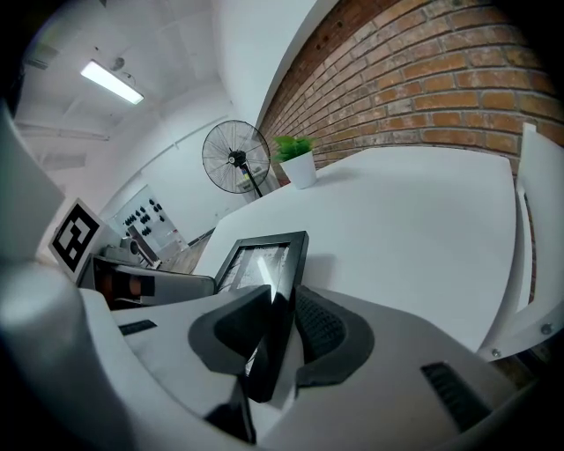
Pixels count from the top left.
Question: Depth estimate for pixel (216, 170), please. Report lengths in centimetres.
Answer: 131

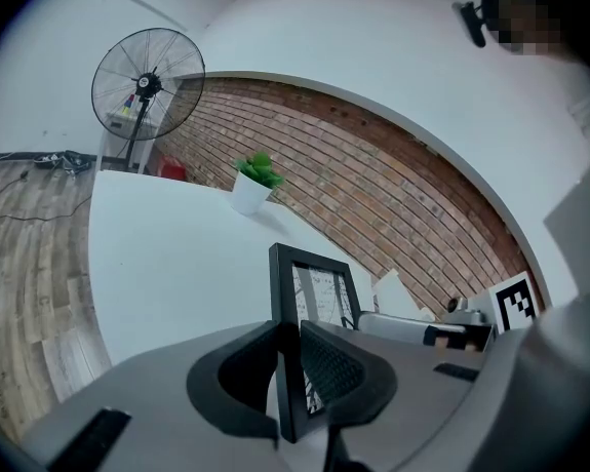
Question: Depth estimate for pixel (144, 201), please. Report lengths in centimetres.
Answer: 21

